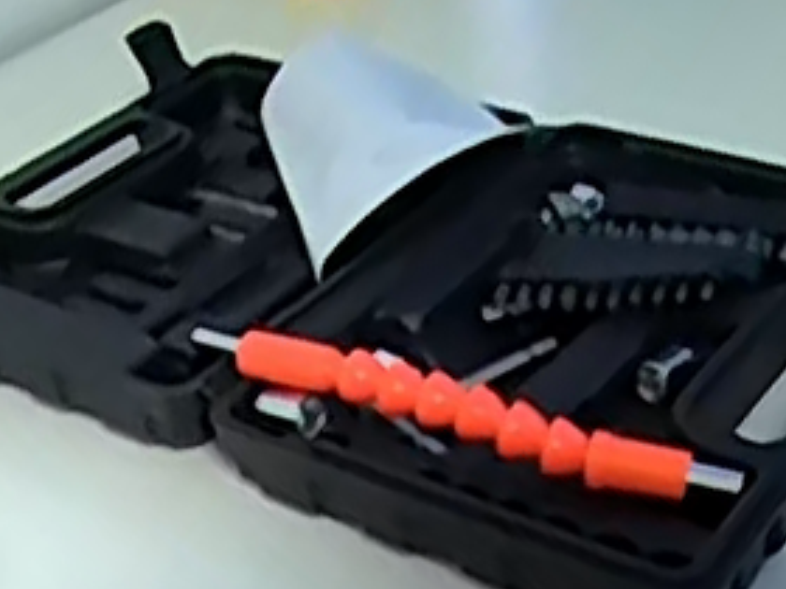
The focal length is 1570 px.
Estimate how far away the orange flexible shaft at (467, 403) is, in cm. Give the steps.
Edge pixels: (200, 327), (737, 493)
Real size ≈ 15.8 cm
Apparent size = √((737 − 200)² + (493 − 327)²) = 562 px
Depth = focal length × real size ÷ apparent size = 1570 × 15.8 ÷ 562 = 44.1 cm
